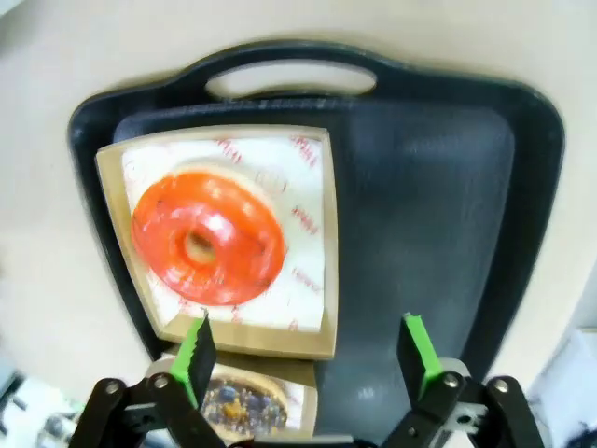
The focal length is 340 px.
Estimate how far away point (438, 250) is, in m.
0.200
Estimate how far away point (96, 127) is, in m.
0.181
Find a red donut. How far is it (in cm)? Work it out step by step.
Position in the image: (207, 237)
Endpoints: (144, 193), (271, 284)
Span in the image = √((271 − 144)² + (284 − 193)²) = 156 px
True span ≈ 8.9 cm
Distance from the camera = focal length × true span / span in the image = 340 × 8.9 / 156 = 19.4 cm
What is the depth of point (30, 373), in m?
0.495
